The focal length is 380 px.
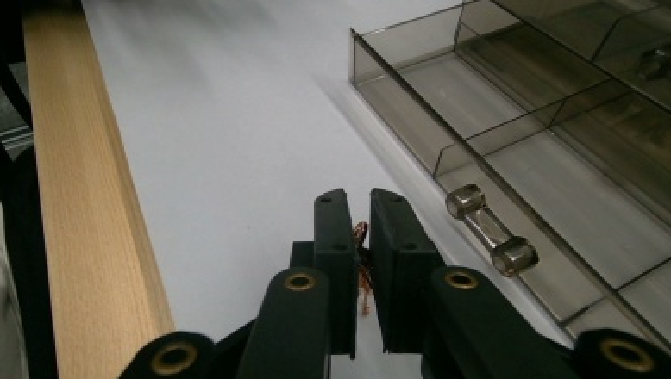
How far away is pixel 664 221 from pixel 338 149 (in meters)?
0.136

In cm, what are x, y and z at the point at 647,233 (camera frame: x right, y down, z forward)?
(12.2, 1.7, 14.8)

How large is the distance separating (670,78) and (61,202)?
0.252 meters

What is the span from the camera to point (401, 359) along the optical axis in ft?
0.380

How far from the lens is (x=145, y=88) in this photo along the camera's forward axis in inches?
7.82

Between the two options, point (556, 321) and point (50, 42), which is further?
point (50, 42)

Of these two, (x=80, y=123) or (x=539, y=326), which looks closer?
(x=539, y=326)

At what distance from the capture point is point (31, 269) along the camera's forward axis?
0.194 meters

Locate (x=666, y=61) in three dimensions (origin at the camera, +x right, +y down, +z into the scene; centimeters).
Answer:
(11.2, -4.4, 13.0)

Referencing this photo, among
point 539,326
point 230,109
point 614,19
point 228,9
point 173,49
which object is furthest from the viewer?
point 228,9

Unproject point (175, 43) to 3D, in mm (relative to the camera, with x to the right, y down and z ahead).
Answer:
(-98, -89, 226)

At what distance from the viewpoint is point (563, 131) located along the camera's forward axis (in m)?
0.181

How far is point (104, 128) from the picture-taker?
20.6 cm

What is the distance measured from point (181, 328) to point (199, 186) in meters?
0.060

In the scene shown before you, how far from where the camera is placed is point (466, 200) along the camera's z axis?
0.134 metres

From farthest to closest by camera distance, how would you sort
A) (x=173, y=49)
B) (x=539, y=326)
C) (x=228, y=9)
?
(x=228, y=9)
(x=173, y=49)
(x=539, y=326)

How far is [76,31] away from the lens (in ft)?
0.869

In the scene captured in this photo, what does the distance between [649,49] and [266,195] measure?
0.500 feet

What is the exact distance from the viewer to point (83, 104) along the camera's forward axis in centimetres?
21.8

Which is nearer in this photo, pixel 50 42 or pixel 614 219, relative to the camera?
pixel 614 219

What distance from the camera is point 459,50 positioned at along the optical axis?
22.2cm

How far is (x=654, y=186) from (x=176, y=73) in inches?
9.24

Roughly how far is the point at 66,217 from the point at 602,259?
0.740 ft
